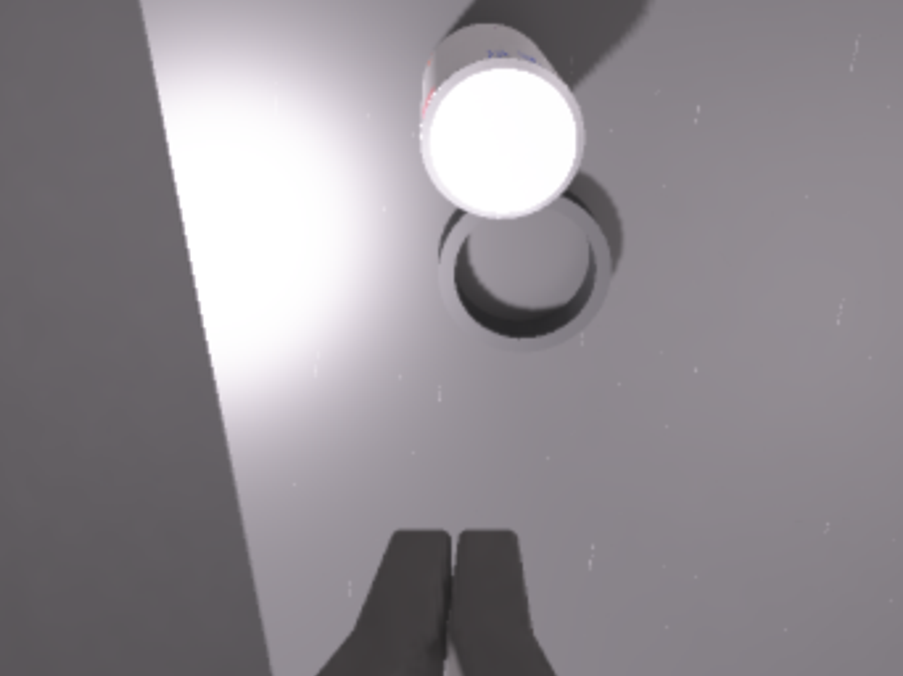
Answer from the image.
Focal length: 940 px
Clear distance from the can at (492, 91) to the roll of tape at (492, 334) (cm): 1.8
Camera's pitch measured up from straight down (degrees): 25
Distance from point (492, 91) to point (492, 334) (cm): 17.9
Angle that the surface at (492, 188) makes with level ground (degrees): 0
